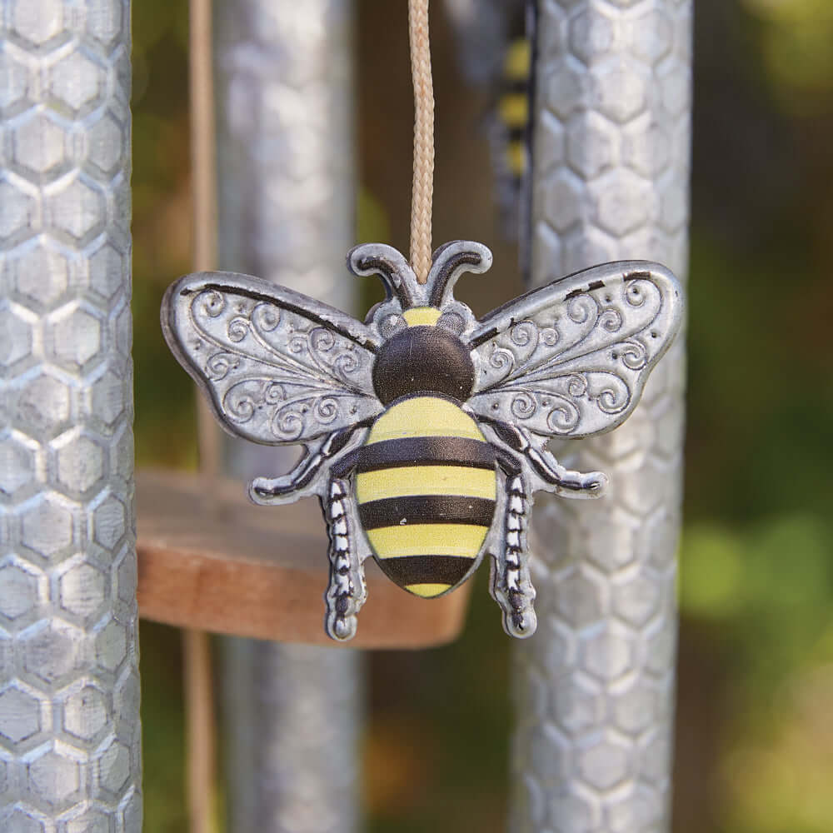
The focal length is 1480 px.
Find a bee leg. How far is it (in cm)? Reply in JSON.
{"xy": [513, 556], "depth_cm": 18.7}
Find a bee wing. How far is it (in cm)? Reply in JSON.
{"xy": [270, 356], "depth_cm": 18.4}
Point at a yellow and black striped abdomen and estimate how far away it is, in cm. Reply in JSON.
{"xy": [426, 492], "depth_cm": 18.3}
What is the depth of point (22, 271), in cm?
16.7
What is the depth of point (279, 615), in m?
0.21
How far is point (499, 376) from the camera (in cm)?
18.7
